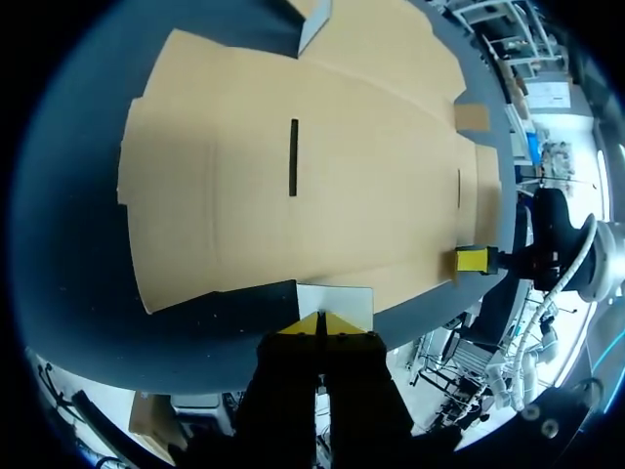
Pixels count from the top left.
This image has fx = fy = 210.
Along the viewing direction, how far away is point 431,199? Measure in millimeters. A rough figure will do.
167
Depth ordering question: point 187,160 in front of point 272,285 relative to the camera? True or false?
true
Report the point-to-point distance between point 272,285 and point 416,310. Measure in millimeters. A rough figure will do.
144
Estimate how far from the lens point 228,129 is. Measure in millimeters. A rough figure will do.
89
